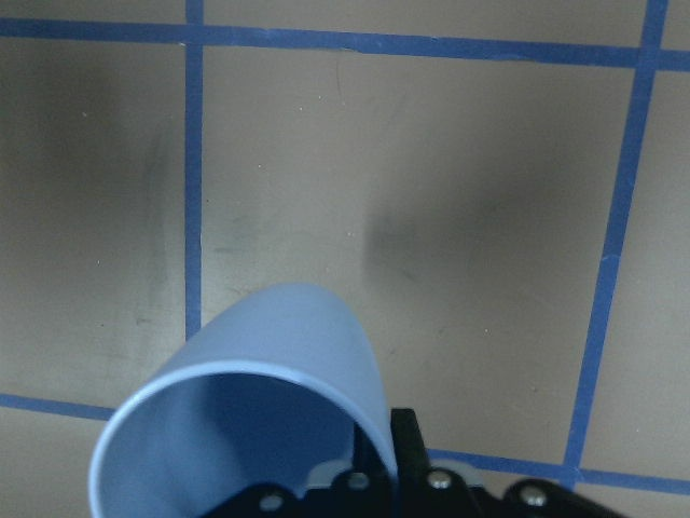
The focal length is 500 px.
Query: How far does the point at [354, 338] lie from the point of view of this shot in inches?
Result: About 7.0 inches from the camera.
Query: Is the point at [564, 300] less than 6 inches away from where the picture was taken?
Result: no
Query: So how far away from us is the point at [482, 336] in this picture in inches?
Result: It's roughly 11.5 inches from the lens.
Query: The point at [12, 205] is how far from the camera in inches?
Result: Its depth is about 12.1 inches.
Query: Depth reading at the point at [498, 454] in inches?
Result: The point at [498, 454] sits about 12.1 inches away.
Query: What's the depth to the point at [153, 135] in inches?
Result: It's about 11.3 inches away.
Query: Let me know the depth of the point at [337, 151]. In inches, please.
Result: It's roughly 10.9 inches from the lens.
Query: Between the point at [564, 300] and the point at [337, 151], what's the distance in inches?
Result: I'd say 6.0 inches.
